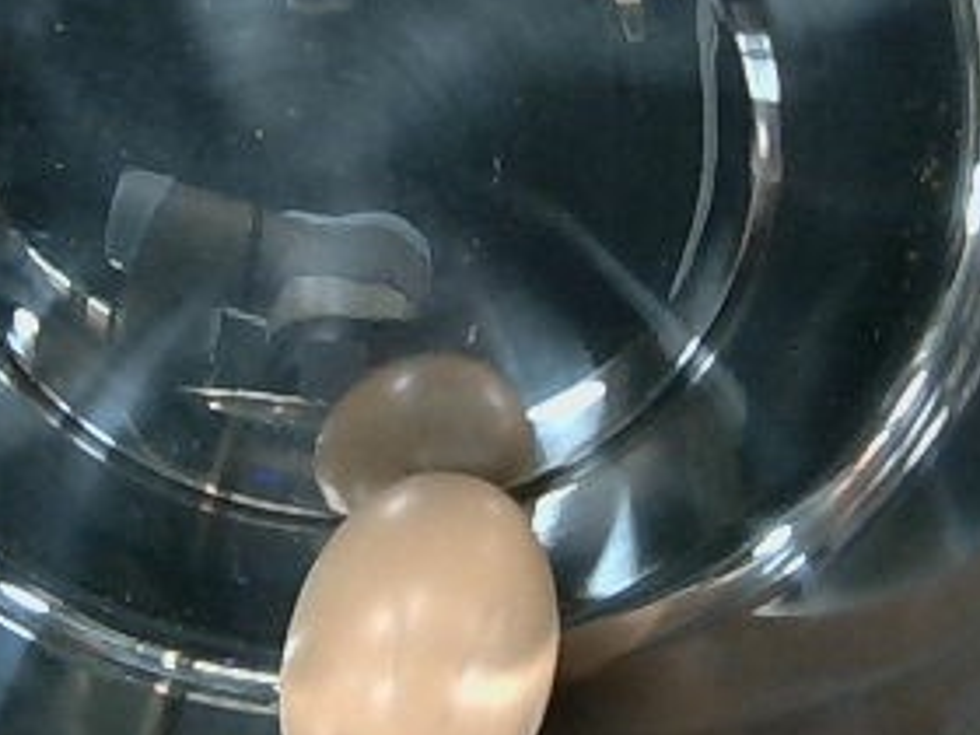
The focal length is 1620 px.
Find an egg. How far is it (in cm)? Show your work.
Pixel: (425, 624)
Edge pixels: (290, 622), (543, 706)
Size in pixels = √((543 - 290)² + (706 - 622)²) = 267 px
True size ≈ 4.1 cm
Distance = focal length · true size / size in pixels = 1620 · 4.1 / 267 = 24.9 cm
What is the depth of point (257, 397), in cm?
29.7
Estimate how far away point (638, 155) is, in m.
0.280
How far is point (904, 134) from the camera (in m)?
0.258
